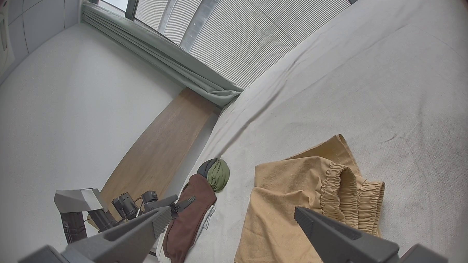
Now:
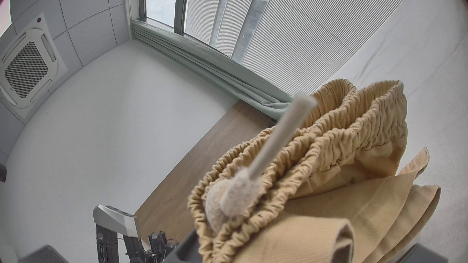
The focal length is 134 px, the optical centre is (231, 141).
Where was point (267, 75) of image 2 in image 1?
[213, 65]
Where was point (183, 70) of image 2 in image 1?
[130, 57]
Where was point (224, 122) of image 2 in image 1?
[171, 109]
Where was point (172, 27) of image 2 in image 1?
[123, 11]
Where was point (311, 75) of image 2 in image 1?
[253, 66]
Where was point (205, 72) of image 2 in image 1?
[153, 59]
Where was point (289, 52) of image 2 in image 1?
[235, 45]
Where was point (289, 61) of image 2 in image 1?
[234, 52]
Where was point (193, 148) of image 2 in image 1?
[142, 134]
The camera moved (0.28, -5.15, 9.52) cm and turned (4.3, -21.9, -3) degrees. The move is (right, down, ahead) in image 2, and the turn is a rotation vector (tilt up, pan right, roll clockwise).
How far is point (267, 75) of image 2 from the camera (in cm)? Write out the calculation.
Match in image 1: (213, 65)
Lens distortion: too large to triangulate
Depth by eye ~ 111.4 cm
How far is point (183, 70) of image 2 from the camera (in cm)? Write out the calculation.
Match in image 1: (130, 57)
Lens distortion: too large to triangulate
Depth by eye ~ 141.4 cm
